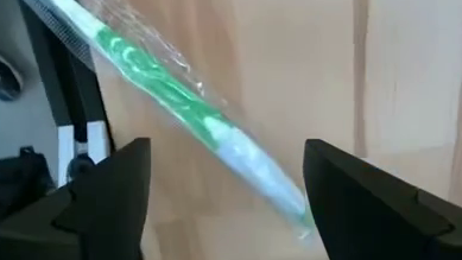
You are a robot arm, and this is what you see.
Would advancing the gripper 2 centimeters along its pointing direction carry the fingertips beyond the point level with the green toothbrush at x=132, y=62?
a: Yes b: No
b
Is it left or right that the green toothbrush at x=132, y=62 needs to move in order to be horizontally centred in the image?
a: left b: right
b
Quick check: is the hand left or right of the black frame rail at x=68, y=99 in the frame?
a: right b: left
a
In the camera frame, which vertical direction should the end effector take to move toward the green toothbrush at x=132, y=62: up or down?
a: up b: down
a
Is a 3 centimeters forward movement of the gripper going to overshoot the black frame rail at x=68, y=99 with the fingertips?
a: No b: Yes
a
